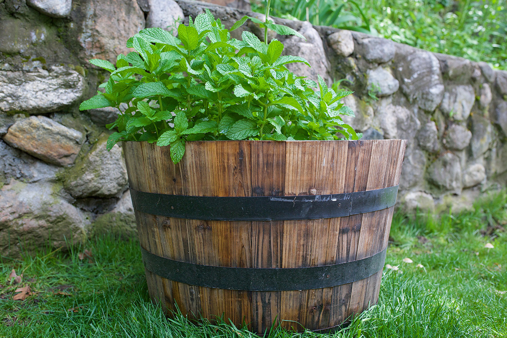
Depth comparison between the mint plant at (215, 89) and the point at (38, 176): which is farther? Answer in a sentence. The point at (38, 176) is further.
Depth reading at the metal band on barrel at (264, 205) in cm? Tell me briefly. About 92.0 centimetres from the camera.
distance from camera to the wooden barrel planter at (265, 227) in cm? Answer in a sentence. The wooden barrel planter at (265, 227) sits about 93.2 centimetres away.
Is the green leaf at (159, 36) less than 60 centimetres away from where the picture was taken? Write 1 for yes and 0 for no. 0
